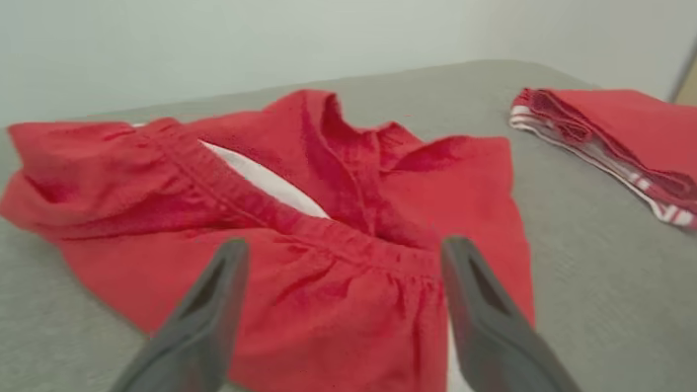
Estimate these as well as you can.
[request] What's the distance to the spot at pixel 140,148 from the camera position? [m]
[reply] 0.201
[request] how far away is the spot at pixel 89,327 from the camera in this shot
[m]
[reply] 0.192
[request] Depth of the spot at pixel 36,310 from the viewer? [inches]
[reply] 7.7
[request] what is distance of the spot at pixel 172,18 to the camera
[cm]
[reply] 53.7
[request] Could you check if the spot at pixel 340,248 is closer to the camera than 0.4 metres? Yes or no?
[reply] Yes
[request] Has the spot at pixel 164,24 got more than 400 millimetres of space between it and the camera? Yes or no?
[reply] Yes
